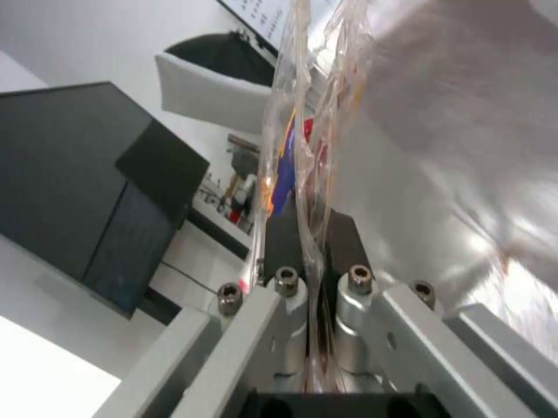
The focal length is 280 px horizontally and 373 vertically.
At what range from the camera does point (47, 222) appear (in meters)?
0.66

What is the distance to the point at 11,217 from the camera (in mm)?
605

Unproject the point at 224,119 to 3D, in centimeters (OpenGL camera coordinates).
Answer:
(-34.5, 41.6, -174.2)

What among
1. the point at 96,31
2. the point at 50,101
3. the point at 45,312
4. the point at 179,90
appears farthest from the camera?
the point at 96,31

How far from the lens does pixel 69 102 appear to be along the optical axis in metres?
1.02

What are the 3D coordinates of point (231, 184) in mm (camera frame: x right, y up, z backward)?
(-474, 184, -2747)

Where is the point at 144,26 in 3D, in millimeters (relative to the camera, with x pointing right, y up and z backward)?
(-1207, 1218, -2479)

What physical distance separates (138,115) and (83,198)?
2.115ft

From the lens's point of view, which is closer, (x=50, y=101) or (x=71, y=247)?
(x=71, y=247)

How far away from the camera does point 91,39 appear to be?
98.34 inches

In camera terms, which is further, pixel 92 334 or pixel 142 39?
pixel 142 39

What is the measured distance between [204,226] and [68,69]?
2.25 m

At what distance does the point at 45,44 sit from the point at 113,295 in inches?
110.66

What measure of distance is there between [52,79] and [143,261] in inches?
105.56

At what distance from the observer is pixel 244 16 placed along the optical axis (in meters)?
2.33

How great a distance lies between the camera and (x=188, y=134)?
2804mm

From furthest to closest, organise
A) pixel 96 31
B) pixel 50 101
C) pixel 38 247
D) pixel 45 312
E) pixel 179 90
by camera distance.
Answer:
pixel 96 31 > pixel 179 90 > pixel 50 101 > pixel 45 312 > pixel 38 247

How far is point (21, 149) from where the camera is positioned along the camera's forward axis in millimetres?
741

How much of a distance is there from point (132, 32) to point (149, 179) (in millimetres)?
1990

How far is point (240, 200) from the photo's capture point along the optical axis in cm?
211.9

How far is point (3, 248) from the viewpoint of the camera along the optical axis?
0.76 m

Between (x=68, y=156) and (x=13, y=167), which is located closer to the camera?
(x=13, y=167)

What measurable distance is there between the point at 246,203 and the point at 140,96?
1427 mm
